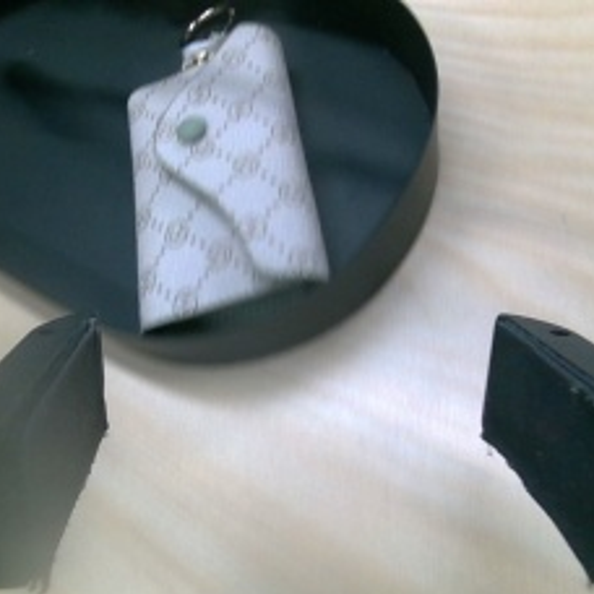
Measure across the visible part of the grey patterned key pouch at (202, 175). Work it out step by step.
Actual size ≈ 6.2 cm
Edges: (133, 191), (304, 154)
Size in pixels = √((304 - 133)² + (191 - 154)²) = 175 px
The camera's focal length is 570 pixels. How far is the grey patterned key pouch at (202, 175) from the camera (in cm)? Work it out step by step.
Depth = focal length × actual size / size in pixels = 570 × 6.2 / 175 = 20.2 cm
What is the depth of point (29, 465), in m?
0.069
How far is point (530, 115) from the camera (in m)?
0.185
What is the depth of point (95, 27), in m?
0.279
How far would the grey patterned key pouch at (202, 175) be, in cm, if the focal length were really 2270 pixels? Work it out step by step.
Depth = focal length × actual size / size in pixels = 2270 × 6.2 / 175 = 80.4 cm
